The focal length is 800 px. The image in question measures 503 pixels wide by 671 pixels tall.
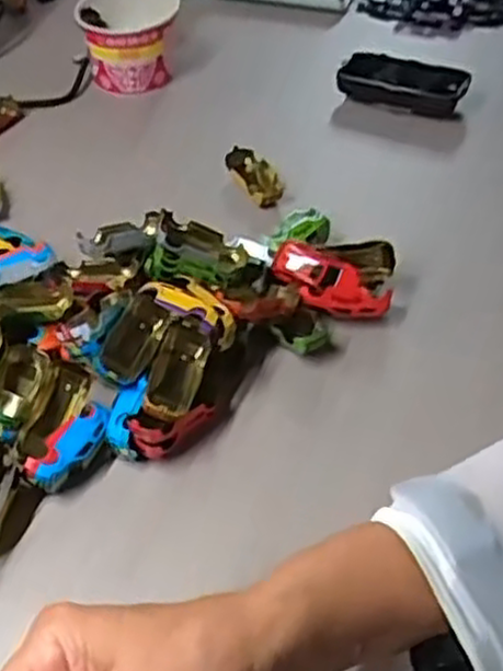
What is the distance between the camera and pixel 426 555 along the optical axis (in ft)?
1.102

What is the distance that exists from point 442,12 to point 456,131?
14.7 cm

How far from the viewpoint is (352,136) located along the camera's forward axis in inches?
28.21

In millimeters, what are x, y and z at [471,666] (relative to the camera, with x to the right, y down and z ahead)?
(92, 138, 329)

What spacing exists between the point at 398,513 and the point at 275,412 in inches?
6.72

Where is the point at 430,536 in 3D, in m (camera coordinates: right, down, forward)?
(0.075, 0.085, 0.339)

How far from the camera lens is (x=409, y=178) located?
748 millimetres

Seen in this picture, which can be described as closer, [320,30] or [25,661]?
[25,661]

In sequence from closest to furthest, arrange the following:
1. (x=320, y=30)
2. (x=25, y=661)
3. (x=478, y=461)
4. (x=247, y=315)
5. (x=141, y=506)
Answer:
(x=25, y=661)
(x=478, y=461)
(x=141, y=506)
(x=247, y=315)
(x=320, y=30)

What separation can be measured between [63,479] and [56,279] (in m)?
0.173

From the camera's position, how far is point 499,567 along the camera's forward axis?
33.7cm

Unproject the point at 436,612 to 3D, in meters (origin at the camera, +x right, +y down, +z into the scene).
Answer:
(0.077, 0.116, 0.331)

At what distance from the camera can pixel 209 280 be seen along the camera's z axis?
1.848ft

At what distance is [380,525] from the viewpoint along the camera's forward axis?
348mm

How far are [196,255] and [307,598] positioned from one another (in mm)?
300

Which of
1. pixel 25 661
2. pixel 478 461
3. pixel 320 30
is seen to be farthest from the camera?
pixel 320 30

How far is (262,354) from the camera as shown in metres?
0.539

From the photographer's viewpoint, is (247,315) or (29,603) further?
(247,315)

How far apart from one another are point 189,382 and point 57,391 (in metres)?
0.082

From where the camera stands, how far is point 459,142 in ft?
2.321

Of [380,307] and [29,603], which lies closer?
[29,603]

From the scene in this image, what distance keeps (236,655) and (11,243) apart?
40.8cm

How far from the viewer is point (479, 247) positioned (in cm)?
81.0
